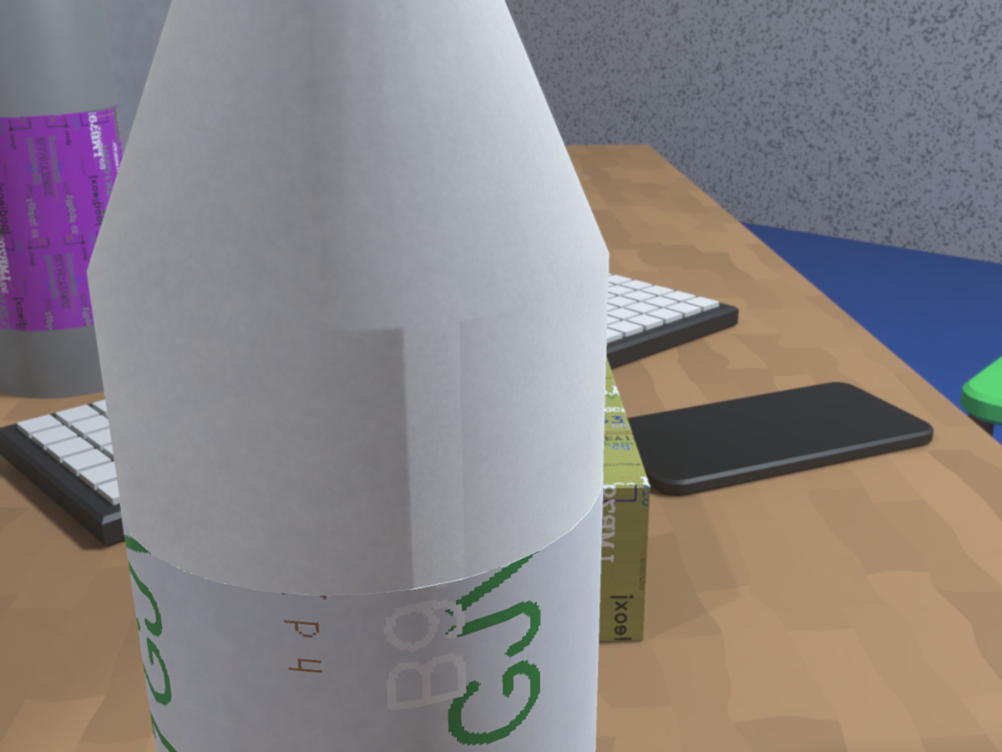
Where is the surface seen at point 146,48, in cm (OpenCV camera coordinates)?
(-117.2, -108.1, 360.8)

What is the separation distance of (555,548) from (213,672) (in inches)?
1.98

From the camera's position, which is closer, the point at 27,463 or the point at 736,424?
the point at 27,463

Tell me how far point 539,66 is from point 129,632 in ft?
14.136

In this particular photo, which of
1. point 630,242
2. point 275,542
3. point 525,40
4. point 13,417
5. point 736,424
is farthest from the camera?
point 525,40

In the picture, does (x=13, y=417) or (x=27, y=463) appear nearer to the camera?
(x=27, y=463)

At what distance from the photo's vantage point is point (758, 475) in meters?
0.506

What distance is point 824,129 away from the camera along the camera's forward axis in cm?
373.2

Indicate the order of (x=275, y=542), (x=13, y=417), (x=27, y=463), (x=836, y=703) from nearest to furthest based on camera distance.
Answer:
(x=275, y=542) → (x=836, y=703) → (x=27, y=463) → (x=13, y=417)

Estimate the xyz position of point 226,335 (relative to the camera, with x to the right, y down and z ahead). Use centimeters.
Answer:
(-3.3, -0.5, 13.0)

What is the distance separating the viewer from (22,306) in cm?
59.3

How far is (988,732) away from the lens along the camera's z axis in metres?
0.342

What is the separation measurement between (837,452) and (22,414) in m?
0.427

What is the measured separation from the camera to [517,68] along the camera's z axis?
14.5 centimetres

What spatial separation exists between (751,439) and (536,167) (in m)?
0.411

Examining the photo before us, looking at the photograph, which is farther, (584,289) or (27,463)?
(27,463)

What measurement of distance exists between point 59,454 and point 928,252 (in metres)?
3.517

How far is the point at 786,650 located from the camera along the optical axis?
38.3 centimetres

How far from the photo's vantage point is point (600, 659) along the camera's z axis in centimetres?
37.9

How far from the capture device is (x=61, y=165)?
0.574m

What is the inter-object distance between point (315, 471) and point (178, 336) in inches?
0.92

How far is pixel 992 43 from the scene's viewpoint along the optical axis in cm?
330.6

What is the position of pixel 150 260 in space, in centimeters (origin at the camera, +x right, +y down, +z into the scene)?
(-4.4, -1.4, 13.6)
